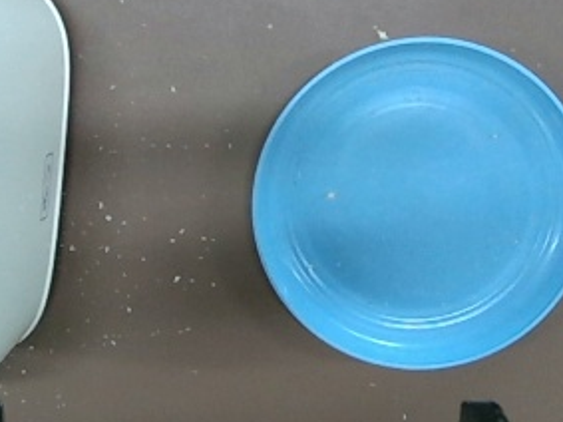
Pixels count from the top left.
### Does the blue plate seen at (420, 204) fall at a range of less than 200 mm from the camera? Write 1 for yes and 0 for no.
0

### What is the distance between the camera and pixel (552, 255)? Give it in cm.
46.7 cm

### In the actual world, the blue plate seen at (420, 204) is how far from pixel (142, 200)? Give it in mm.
169 mm

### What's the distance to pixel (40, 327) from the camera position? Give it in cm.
49.3 cm

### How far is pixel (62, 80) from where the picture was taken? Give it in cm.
43.1 cm

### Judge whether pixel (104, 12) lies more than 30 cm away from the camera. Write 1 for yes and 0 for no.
1

